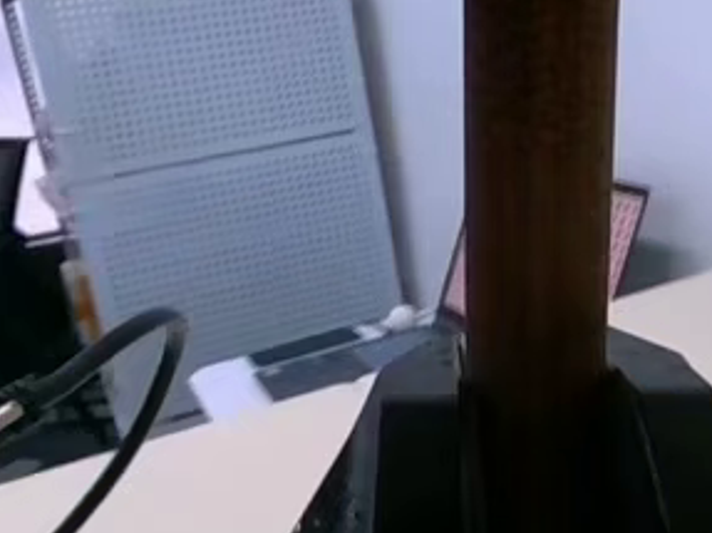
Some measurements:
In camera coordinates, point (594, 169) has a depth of 3.0in.
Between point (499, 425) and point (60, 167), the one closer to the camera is point (499, 425).
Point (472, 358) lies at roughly 3.3in from the camera.
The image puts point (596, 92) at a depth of 3.0in.
